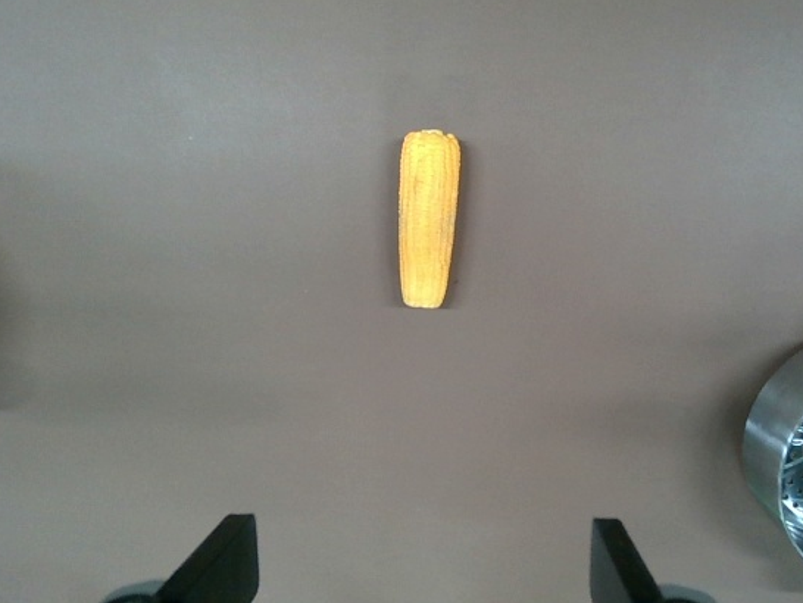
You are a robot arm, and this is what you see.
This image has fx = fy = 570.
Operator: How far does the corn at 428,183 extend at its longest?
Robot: about 152 millimeters
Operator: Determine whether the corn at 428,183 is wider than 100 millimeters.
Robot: no
